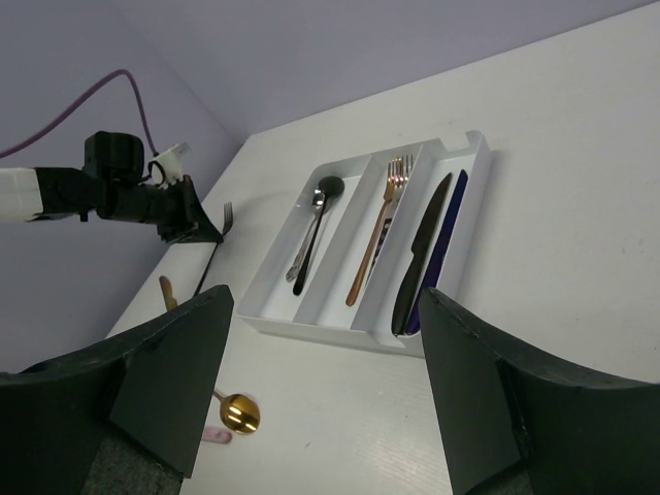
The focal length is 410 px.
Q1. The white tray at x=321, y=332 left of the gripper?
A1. yes

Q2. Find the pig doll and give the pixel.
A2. pig doll not visible

